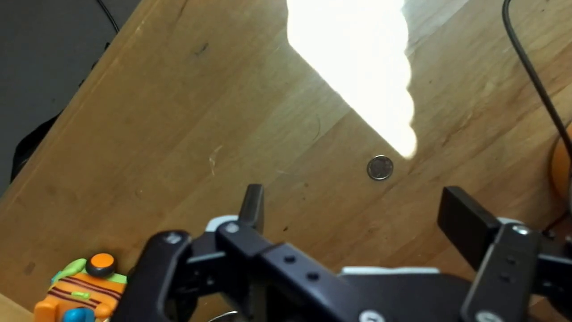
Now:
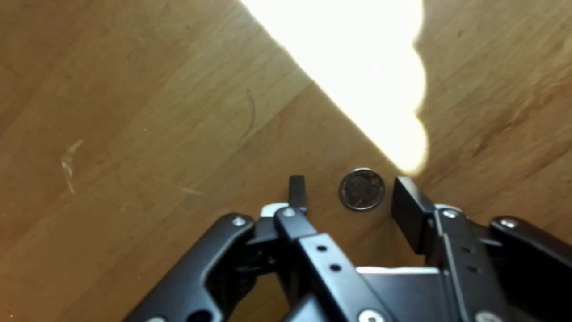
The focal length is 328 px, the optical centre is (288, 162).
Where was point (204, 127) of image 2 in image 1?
[291, 135]
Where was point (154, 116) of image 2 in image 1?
[264, 130]
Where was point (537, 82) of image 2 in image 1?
[473, 105]
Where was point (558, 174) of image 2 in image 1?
[490, 155]
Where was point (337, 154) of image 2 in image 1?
[366, 148]
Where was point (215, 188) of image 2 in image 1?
[296, 169]
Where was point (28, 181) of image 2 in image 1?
[188, 169]
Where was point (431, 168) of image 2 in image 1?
[419, 154]
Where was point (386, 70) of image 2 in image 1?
[392, 101]
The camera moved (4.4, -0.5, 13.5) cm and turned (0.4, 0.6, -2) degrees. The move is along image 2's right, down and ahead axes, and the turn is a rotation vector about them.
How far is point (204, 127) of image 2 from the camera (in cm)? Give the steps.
In image 1: (291, 135)
Lens distortion: small
Corrected for the turn = (291, 135) rotated by (-0.4, -0.6, 2) degrees = (288, 137)
Shift in x = 288 − 204 = 84 px
Pixels from centre = 288 − 288 = 0 px
Depth = (focal length × move right − pixels from centre × move ahead) / shift = (328 × 4.4 − 0 × 13.5) / 84 = (1443.2 − 0) / 84 = 1443.2 / 84 = 17.2 cm
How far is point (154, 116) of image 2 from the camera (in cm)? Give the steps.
In image 1: (264, 130)
Lens distortion: small
Corrected for the turn = (264, 130) rotated by (-0.4, -0.6, 2) degrees = (262, 131)
Shift in x = 262 − 154 = 108 px
Pixels from centre = 262 − 288 = -26 px
Depth = (focal length × move right − pixels from centre × move ahead) / shift = (328 × 4.4 − (-26) × 13.5) / 108 = (1443.2 − (-351)) / 108 = 1794.2 / 108 = 16.6 cm
